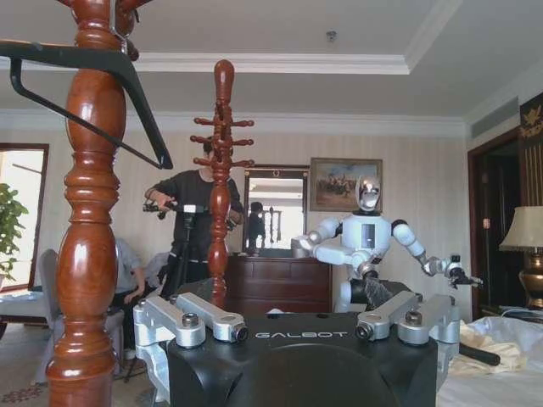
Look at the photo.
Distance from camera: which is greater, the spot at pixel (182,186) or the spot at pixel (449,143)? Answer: spot at pixel (449,143)
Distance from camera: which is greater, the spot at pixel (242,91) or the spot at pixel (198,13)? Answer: spot at pixel (242,91)
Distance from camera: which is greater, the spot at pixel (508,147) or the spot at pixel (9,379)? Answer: spot at pixel (508,147)
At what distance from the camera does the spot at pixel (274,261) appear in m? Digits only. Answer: 3.28
